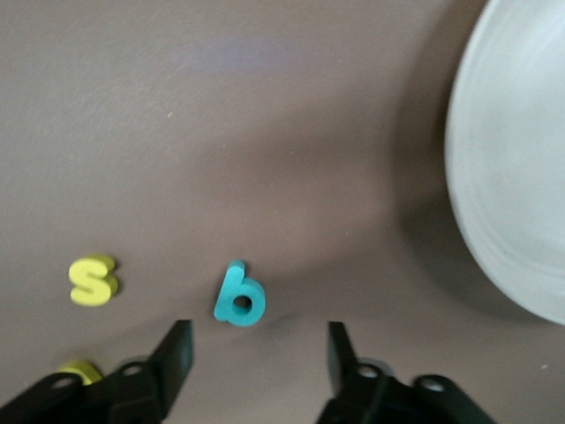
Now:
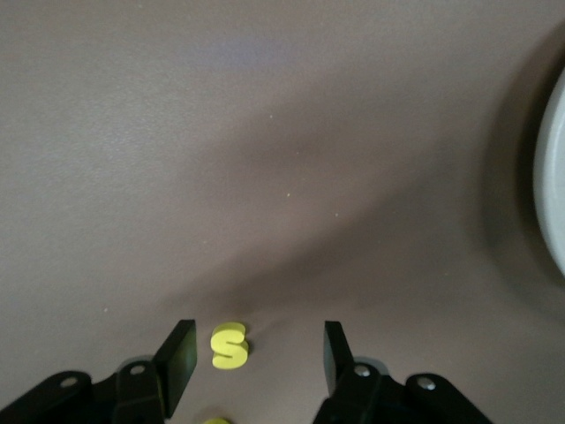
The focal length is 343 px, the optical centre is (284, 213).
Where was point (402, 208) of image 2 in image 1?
[302, 150]
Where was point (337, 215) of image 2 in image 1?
[227, 147]
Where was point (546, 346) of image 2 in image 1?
[450, 332]
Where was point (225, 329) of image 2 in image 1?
[87, 259]
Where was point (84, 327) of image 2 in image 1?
out of view
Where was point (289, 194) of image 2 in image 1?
[172, 115]
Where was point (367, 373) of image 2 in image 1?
on the gripper
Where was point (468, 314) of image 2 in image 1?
[368, 284]
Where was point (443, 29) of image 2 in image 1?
out of view
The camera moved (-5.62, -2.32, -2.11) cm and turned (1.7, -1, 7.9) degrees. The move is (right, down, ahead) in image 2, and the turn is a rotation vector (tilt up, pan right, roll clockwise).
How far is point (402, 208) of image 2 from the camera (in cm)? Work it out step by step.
In image 1: (302, 150)
Lens distortion: small
Corrected for the turn = (302, 150) rotated by (-1.7, 1, -7.9) degrees = (300, 158)
Parallax in x = 300 - 402 = -102 px
Pixels from centre = 300 - 284 = 16 px
Depth = (focal length · move right - pixels from centre · move ahead) / parallax = (343 · (-5.62) - 16 · (-2.11)) / (-102) = (-1927.66 - (-33.76)) / (-102) = -1893.9 / (-102) = 18.6 cm
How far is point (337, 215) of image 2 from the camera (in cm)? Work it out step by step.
In image 1: (227, 147)
Lens distortion: small
Corrected for the turn = (227, 147) rotated by (-1.7, 1, -7.9) degrees = (226, 166)
Parallax in x = 226 - 337 = -111 px
Pixels from centre = 226 - 284 = -58 px
Depth = (focal length · move right - pixels from centre · move ahead) / parallax = (343 · (-5.62) - (-58) · (-2.11)) / (-111) = (-1927.66 - 122.38) / (-111) = -2050.04 / (-111) = 18.5 cm
